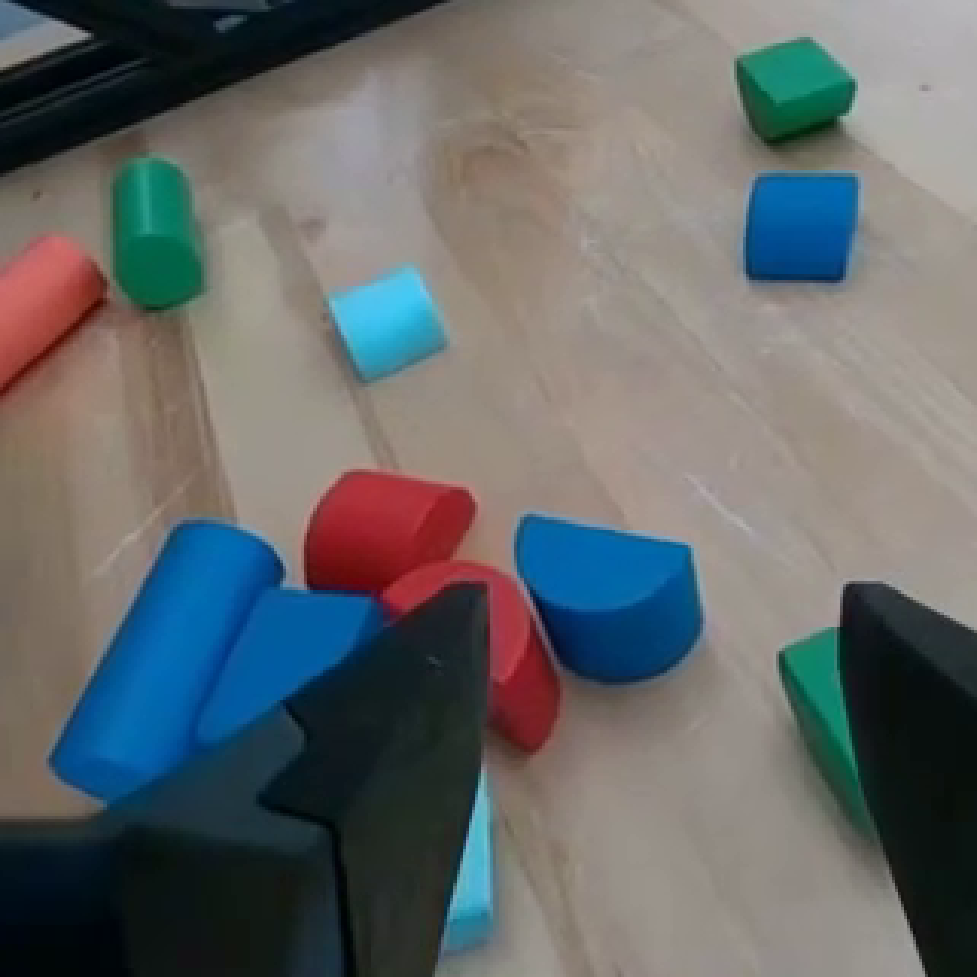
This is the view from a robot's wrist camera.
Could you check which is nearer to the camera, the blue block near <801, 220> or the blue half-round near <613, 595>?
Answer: The blue half-round.
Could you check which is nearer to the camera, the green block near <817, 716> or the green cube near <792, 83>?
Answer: The green block.
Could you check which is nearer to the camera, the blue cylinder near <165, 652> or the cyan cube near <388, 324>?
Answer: The blue cylinder.
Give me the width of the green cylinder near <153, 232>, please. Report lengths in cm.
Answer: 3.0 cm.
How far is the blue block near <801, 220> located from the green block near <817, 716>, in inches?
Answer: 6.2 in.
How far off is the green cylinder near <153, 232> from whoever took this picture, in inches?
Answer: 13.4 in.
